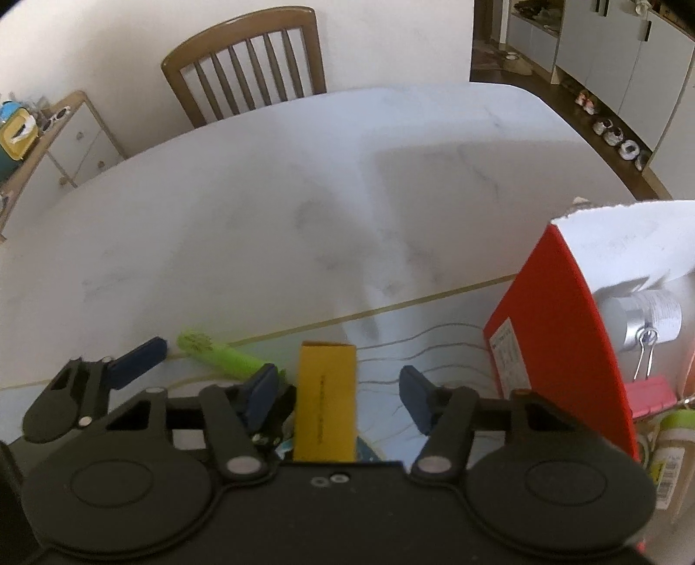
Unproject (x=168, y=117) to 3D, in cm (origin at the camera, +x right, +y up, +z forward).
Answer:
(-57.8, 59.8, 84.8)

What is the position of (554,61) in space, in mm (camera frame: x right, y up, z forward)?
(1503, 1655, 1424)

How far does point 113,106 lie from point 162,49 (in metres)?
0.262

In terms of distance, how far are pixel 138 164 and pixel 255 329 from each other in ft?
1.028

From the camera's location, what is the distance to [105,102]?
2.299 ft

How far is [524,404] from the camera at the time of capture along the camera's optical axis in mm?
78

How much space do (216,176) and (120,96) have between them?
2.909ft

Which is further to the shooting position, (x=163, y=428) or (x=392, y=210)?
(x=392, y=210)

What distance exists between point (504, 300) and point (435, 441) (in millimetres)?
110

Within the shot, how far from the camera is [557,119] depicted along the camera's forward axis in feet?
0.944

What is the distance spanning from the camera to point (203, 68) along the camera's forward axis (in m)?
0.704

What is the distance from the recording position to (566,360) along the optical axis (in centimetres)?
10.0

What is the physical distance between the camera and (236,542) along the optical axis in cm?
3.7

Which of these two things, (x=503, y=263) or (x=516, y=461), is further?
(x=503, y=263)

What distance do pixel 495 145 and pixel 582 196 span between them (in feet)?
0.330

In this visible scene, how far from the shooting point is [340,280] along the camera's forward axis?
0.225 m

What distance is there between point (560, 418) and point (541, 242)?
0.068m

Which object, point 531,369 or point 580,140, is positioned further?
point 580,140

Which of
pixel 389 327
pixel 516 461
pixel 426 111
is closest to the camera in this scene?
pixel 516 461

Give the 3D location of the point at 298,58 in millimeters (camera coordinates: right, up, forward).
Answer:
(-130, 722, 780)

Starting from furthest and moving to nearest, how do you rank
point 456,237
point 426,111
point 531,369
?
point 426,111 → point 456,237 → point 531,369

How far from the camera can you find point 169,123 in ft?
2.840

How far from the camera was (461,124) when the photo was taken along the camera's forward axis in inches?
11.39
